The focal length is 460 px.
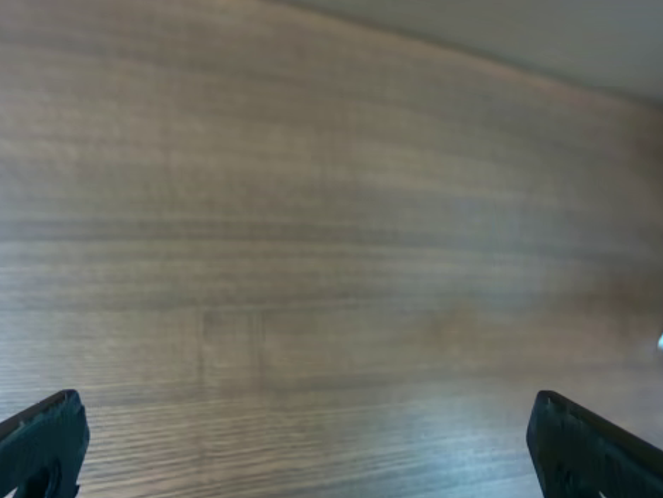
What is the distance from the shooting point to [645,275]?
18.57 inches

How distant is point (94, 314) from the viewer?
0.248m

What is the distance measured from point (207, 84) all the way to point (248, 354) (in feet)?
0.667

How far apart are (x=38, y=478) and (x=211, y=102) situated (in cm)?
29.9

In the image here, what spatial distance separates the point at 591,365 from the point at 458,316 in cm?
13.4

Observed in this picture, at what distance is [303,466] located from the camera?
0.861 ft

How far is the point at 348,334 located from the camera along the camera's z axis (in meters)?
0.308

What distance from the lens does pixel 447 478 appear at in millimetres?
296

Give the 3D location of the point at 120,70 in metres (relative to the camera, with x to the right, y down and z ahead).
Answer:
(-0.148, -0.126, 0.315)

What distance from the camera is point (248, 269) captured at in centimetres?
29.6

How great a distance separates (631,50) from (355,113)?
36.2 cm

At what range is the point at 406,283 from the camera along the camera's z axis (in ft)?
1.127

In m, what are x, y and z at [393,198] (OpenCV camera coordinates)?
(0.049, -0.040, 0.372)

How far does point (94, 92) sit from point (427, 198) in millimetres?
262

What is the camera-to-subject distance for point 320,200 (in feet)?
1.121

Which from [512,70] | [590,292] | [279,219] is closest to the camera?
[279,219]

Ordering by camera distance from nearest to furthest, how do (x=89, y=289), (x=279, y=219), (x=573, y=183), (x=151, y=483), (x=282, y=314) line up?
(x=151, y=483) → (x=89, y=289) → (x=282, y=314) → (x=279, y=219) → (x=573, y=183)

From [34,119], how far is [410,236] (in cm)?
27.1

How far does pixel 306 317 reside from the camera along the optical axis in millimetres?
299

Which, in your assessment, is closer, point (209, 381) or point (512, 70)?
point (209, 381)

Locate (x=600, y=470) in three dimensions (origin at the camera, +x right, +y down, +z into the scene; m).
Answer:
(0.043, 0.036, 0.075)

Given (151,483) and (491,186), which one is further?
(491,186)

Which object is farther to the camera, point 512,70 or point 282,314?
point 512,70
